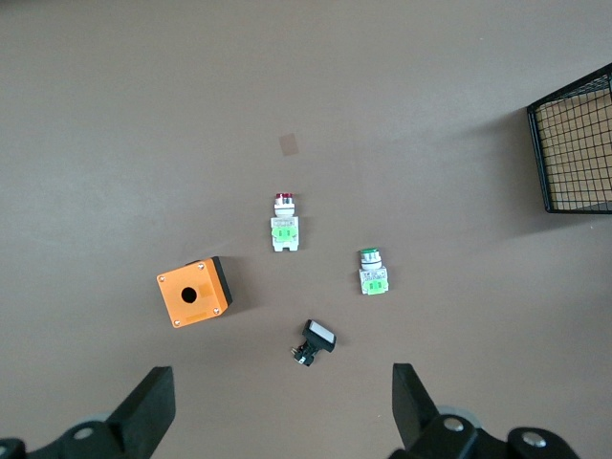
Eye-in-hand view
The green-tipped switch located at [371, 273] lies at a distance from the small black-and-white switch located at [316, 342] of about 12.5 cm.
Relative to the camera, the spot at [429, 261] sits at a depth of 54.3 cm.
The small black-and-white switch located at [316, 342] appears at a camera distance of 52.5 cm.
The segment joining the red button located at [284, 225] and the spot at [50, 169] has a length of 37.0 cm.
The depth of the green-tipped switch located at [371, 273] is 52.3 cm.
